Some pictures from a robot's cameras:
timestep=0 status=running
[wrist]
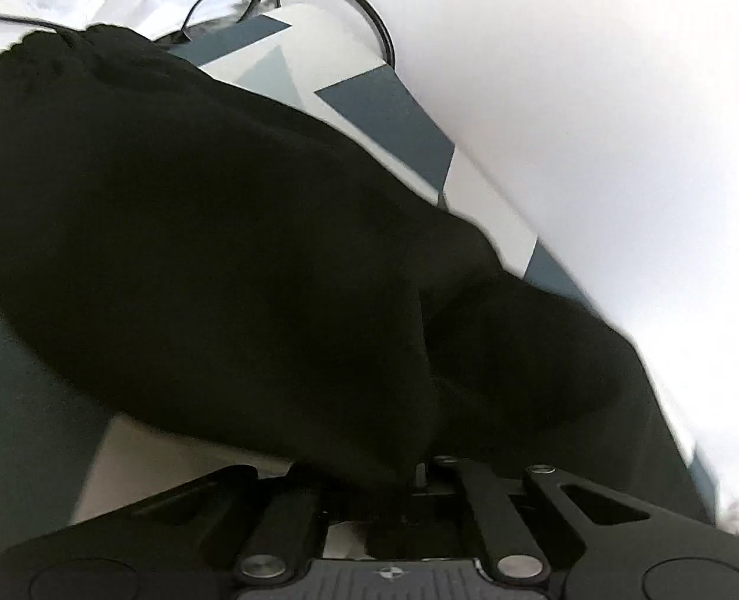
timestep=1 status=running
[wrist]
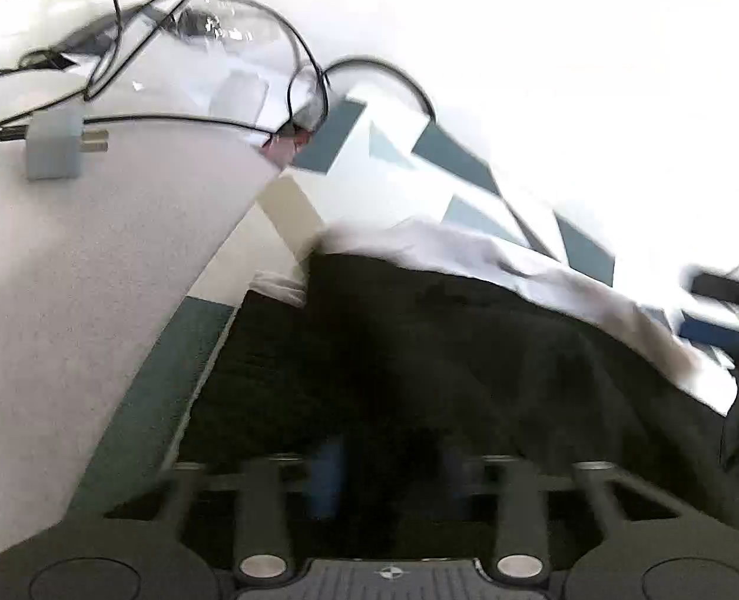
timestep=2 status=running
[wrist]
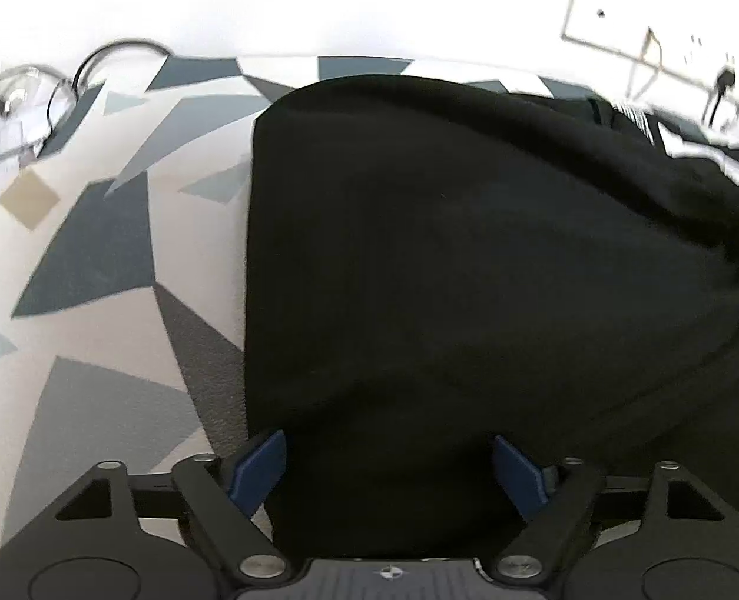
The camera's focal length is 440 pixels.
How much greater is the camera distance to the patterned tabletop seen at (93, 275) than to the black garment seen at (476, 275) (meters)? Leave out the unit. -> 0.046
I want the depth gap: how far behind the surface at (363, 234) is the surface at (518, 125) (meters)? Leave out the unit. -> 0.034
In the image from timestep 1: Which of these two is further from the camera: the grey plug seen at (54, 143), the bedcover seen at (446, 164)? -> bedcover
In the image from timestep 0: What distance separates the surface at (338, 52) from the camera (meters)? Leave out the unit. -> 0.294
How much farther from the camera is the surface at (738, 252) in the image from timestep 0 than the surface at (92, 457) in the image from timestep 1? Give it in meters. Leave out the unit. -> 0.119
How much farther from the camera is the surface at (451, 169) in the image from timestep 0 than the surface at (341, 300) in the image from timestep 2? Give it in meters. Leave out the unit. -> 0.137
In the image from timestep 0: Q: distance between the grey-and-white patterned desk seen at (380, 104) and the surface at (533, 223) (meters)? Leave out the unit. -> 0.150
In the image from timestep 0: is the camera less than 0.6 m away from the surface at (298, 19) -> yes
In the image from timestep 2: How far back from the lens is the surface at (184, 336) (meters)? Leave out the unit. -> 0.196
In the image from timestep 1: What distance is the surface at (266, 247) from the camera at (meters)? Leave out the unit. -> 0.236
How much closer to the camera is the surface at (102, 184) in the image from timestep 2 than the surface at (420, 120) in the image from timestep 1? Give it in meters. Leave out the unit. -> 0.148
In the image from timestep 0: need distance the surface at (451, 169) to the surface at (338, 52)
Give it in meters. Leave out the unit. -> 0.126
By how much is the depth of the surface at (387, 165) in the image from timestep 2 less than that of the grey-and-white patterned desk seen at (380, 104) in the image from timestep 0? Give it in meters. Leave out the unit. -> 0.090
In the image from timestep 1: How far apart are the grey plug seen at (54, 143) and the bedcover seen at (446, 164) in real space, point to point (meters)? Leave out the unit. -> 0.339
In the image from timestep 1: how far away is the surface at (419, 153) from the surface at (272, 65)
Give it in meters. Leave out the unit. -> 0.185
